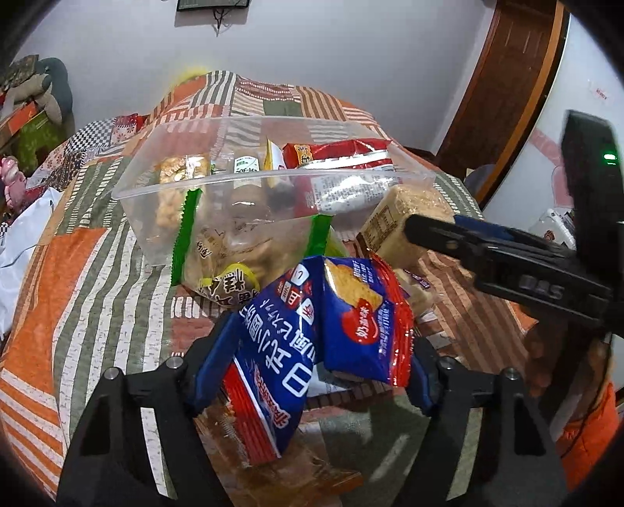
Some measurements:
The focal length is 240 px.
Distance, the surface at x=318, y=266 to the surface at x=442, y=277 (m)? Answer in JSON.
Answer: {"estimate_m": 0.171}
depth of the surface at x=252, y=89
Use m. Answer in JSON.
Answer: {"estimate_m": 0.539}
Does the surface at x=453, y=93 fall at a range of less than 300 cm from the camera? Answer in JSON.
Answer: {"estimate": true}
